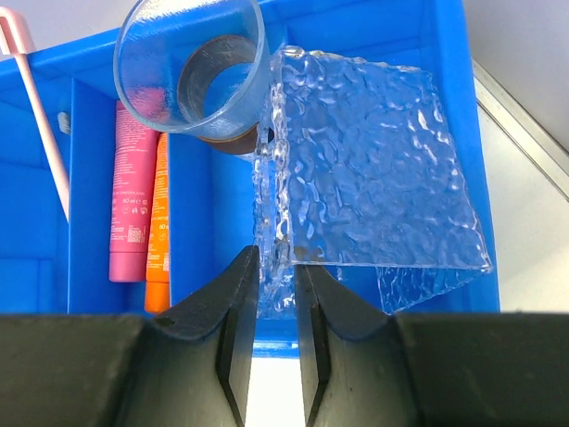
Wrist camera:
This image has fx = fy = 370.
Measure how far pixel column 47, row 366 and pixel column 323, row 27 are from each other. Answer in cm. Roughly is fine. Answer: roughly 24 centimeters
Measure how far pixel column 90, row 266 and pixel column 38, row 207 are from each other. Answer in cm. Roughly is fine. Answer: roughly 9 centimeters
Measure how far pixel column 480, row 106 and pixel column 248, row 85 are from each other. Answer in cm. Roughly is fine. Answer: roughly 17 centimeters
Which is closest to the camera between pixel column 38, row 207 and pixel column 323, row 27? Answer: Pixel column 323, row 27, by the look of it.
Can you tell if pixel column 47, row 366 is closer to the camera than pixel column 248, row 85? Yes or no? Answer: Yes.
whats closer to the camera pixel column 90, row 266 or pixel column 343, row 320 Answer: Going with pixel column 343, row 320.
